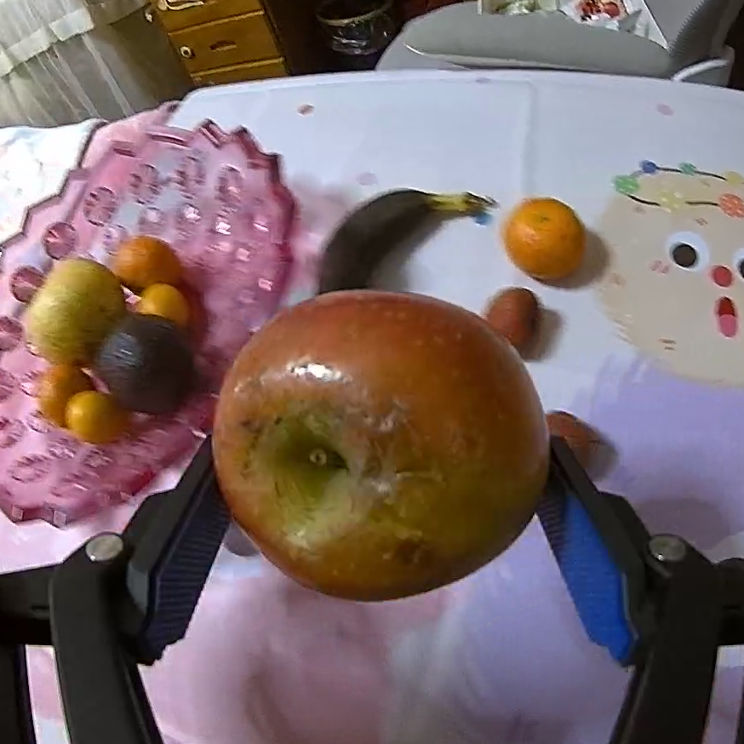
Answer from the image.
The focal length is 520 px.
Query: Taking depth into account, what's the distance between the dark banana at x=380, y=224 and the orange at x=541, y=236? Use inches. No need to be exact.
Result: ~4 inches
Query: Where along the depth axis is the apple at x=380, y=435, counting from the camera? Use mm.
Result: ~84 millimeters
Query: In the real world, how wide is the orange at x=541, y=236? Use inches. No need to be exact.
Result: ~2 inches
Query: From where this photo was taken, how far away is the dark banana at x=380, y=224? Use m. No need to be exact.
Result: ~0.30 meters
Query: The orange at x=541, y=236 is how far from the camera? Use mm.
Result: ~265 millimeters
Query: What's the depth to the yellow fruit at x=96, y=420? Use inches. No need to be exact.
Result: ~10 inches
